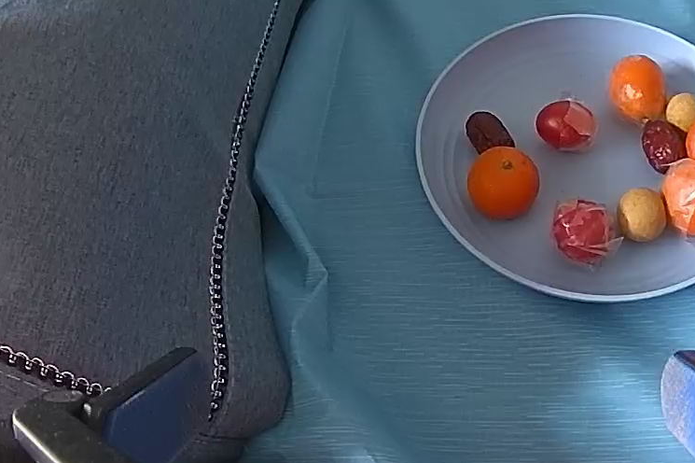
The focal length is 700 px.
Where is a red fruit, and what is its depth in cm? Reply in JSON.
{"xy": [565, 123], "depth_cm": 37.9}
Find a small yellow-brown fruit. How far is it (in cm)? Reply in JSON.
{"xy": [644, 216], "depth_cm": 34.5}
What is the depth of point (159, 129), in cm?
30.0
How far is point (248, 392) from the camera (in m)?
0.282
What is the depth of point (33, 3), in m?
0.282
